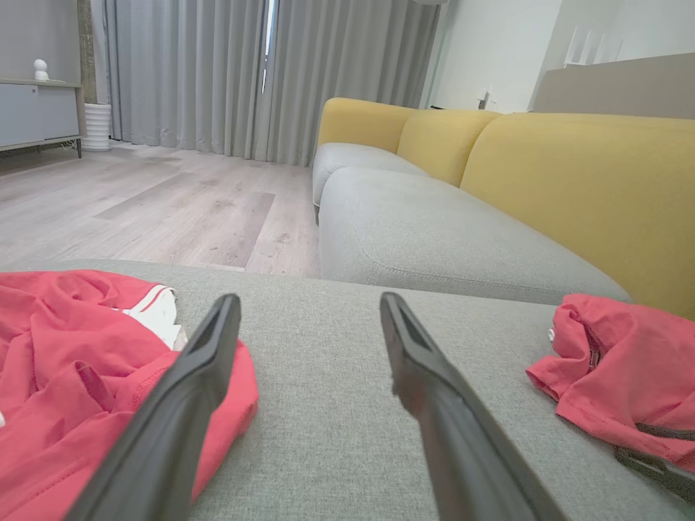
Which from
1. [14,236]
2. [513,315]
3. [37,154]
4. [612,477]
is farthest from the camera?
[37,154]

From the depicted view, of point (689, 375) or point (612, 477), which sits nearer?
point (612, 477)

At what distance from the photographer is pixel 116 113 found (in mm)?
3198

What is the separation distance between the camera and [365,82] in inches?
133.88

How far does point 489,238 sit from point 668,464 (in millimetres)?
591

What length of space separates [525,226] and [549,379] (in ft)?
2.885

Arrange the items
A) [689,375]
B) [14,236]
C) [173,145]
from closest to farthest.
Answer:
[689,375]
[14,236]
[173,145]

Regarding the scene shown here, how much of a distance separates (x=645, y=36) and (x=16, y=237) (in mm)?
2569

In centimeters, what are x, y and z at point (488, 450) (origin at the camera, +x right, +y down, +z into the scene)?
(2.6, 3.5, 6.6)

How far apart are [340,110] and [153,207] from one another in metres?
1.597

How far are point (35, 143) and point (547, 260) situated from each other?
259.9 centimetres

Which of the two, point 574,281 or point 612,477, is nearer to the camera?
point 612,477

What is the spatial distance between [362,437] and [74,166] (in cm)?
273.3

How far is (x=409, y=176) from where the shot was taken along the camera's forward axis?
145.7 centimetres

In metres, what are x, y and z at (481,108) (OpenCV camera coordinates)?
(0.805, -0.916, 2.263)

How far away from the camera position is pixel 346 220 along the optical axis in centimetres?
89.8

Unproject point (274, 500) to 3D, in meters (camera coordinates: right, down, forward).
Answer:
(-0.037, 0.123, 0.172)

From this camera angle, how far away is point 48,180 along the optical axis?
5.872 feet

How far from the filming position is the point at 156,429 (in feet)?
0.205

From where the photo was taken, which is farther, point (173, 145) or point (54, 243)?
point (173, 145)

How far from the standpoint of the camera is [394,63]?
3375 millimetres

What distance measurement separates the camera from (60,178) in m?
1.856

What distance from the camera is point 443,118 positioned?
2.007 m
